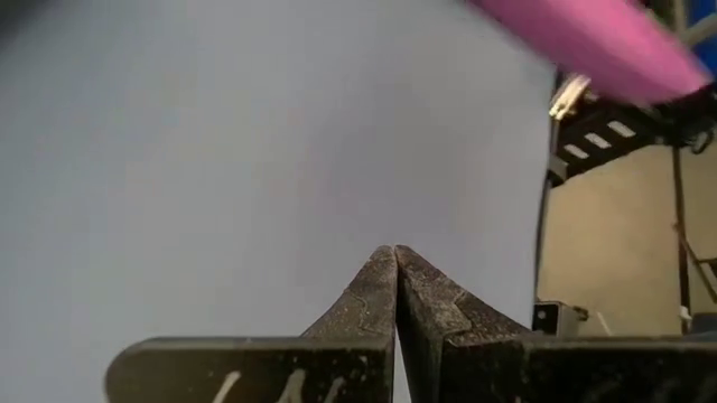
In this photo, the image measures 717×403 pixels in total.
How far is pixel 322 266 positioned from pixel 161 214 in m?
0.14

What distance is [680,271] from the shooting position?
1804 millimetres

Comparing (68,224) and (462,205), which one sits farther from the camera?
(462,205)

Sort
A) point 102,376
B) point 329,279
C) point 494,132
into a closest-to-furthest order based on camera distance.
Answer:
point 102,376 → point 329,279 → point 494,132

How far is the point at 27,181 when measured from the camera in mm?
254

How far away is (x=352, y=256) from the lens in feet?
1.08

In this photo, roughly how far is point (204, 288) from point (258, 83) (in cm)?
20.3

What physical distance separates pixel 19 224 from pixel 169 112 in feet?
0.44

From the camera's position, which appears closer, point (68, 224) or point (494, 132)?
point (68, 224)

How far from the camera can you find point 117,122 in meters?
0.29

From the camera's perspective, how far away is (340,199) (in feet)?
1.13

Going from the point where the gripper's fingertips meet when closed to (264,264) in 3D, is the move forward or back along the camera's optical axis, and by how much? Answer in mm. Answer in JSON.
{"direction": "forward", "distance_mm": 189}

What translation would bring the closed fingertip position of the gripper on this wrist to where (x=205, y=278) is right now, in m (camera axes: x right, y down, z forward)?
(-0.130, 0.038, 0.169)

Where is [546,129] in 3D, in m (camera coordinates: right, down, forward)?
(0.267, -0.109, 0.522)

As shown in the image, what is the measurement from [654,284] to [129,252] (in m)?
2.14

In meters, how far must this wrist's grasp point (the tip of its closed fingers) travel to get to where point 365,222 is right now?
0.24

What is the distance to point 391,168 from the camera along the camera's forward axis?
1.265 ft

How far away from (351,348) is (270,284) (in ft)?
0.90

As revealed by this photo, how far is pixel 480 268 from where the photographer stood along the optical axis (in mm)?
389

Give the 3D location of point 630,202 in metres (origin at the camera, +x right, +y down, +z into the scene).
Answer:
(1.375, -0.013, 1.837)

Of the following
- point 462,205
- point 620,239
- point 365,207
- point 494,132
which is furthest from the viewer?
point 620,239

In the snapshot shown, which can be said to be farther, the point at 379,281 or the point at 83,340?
the point at 83,340

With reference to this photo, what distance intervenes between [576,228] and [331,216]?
1629 mm

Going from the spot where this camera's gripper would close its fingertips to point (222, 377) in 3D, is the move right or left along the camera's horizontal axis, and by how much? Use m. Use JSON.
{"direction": "left", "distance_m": 0.024}

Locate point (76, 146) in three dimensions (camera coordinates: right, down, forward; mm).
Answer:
(-219, -45, 276)

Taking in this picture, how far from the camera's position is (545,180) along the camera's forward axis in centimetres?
48.4

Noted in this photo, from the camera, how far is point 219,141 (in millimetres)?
320
